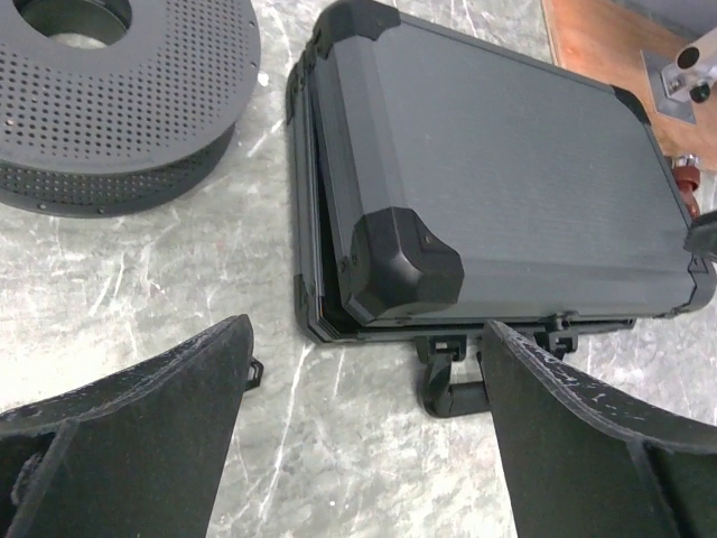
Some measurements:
Please report the distance between the lens and the spot at <58, 483>. -> Around 2.5 inches.
Does the spot at <363, 94> sit beyond the 20 inches mark from the camera? -> Nope.
I want to know how far the spot at <70, 37> is from the camera. -> It's about 11.9 inches away.
Next: the spot at <627, 423> or the spot at <166, 288>, which is closer to the camera? -> It looks like the spot at <627, 423> is nearer.
How much distance lies between the spot at <156, 473> and the spot at <166, 288>, point to point? -> About 9.4 inches apart.
If you stretched a string from the spot at <177, 410> straight to the spot at <70, 37>, how long would it be? -> It's about 11.8 inches.
